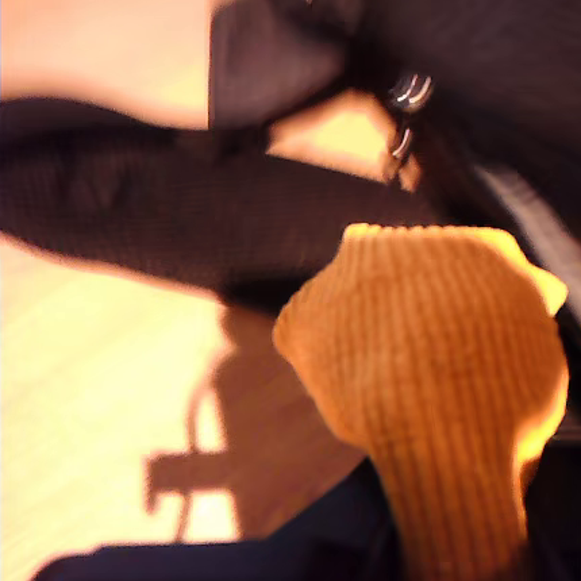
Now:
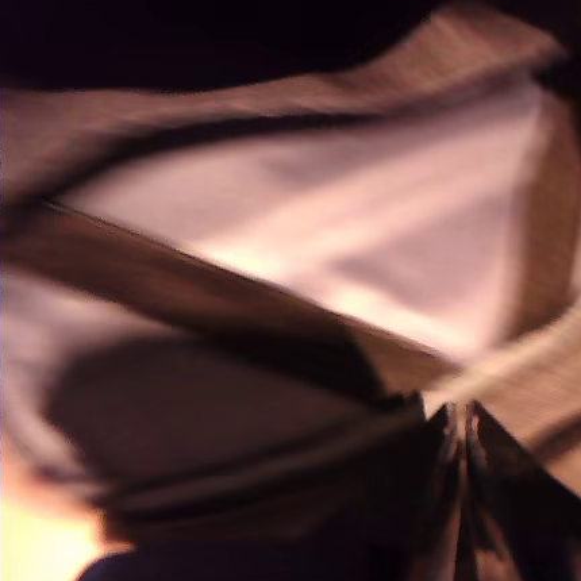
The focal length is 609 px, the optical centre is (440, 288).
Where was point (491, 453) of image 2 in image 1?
on the gripper
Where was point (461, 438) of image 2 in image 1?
on the gripper
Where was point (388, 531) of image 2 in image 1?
on the gripper
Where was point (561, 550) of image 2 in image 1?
on the gripper
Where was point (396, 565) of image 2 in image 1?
on the gripper
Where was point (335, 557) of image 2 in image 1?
on the gripper
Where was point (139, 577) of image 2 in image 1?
on the gripper
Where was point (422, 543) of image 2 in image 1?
on the gripper
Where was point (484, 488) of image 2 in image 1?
on the gripper
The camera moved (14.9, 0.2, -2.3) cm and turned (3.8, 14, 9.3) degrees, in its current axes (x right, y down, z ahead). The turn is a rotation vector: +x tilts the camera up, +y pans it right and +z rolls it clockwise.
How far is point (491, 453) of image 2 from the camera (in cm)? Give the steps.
In image 1: it moves with the camera, so can't triangulate
Depth ≈ 10.5 cm
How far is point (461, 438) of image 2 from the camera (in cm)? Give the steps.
In image 1: it moves with the camera, so can't triangulate
Depth ≈ 11.6 cm
